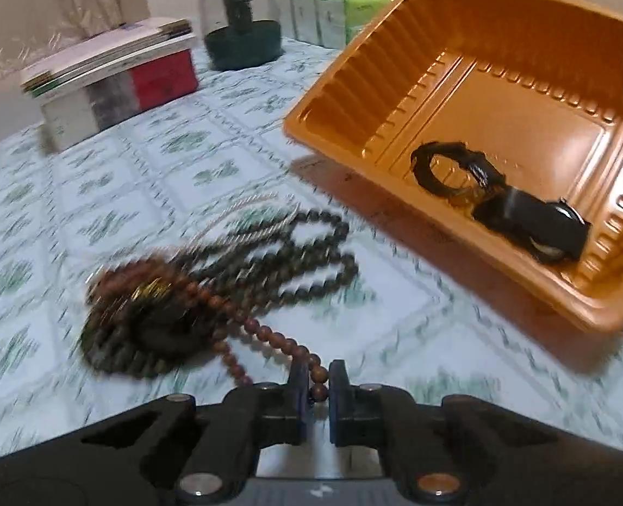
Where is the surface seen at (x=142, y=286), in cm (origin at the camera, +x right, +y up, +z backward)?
(-8.7, -1.6, -19.6)

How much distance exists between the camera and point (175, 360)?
0.633ft

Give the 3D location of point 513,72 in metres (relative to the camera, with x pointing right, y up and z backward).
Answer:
(0.165, 0.151, -0.281)

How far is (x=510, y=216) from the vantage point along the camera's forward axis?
21.6cm

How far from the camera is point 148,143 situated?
0.394 metres

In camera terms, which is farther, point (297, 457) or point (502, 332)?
point (502, 332)

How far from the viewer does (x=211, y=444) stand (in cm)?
7.1

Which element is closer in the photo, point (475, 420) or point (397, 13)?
point (475, 420)

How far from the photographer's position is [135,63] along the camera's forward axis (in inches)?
17.37

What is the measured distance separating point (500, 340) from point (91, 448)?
0.592ft

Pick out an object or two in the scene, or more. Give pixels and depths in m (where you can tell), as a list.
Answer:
- pearl strand [255,235]
- green floral cloth [32,197]: 0.350 m
- orange plastic tray [538,33]: 0.244 m

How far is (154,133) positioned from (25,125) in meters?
0.371

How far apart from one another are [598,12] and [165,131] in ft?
1.367

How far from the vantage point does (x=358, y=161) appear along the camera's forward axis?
249mm

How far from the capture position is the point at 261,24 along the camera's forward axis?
542 mm

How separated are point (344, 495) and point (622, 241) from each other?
0.229 meters

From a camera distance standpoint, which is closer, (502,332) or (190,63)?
(502,332)

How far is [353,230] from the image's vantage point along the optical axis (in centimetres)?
25.3
